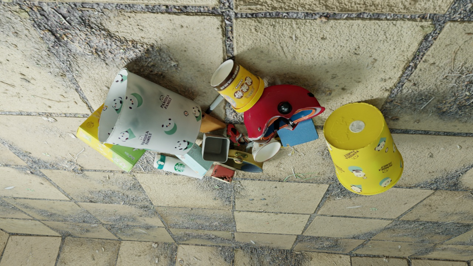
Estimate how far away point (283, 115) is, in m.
0.94
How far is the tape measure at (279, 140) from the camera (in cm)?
129.0
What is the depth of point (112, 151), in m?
1.10
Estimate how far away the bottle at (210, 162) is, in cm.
139.0
